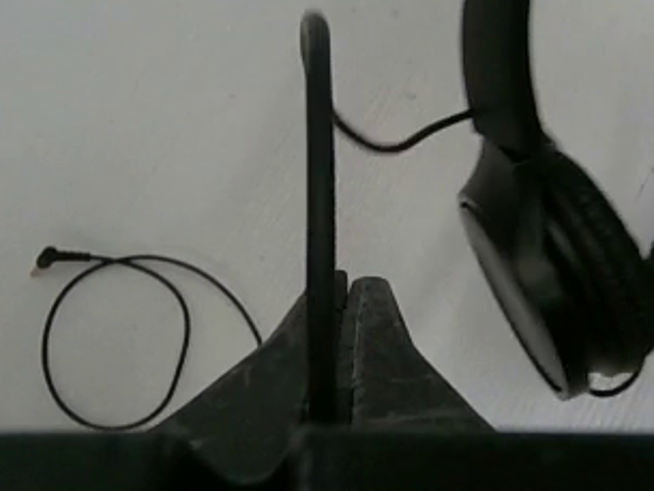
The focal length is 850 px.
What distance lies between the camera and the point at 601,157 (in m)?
0.429

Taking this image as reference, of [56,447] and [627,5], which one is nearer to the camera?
[56,447]

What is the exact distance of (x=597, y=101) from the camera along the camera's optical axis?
1.425 ft

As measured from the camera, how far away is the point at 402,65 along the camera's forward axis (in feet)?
1.443

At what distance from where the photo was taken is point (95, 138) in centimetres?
43.6

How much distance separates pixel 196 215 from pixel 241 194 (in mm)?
25

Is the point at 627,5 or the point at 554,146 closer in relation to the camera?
the point at 554,146

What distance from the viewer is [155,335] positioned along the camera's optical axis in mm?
418

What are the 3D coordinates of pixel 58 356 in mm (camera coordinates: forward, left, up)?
(417, 128, -53)

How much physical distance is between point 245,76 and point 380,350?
0.353 meters

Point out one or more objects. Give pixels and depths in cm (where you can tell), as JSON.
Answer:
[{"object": "plug", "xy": [48, 256], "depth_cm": 41.3}, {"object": "cord", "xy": [391, 149]}]

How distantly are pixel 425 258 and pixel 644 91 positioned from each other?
0.149 m

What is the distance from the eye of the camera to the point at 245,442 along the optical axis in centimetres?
7.8

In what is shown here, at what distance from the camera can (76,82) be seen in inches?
17.38

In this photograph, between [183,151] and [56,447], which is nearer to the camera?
[56,447]

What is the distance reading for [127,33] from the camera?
17.55 inches

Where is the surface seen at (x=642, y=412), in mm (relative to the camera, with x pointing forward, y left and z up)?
(406, -154, -82)

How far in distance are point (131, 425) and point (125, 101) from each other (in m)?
0.163
